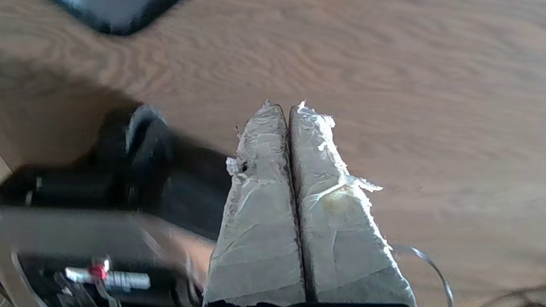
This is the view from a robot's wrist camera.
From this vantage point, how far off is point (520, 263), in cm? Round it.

78

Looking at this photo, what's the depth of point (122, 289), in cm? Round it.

64

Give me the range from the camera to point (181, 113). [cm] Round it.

64

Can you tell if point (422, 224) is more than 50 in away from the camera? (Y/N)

N

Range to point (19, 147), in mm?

758

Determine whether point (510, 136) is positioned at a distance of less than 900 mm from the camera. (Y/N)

Y

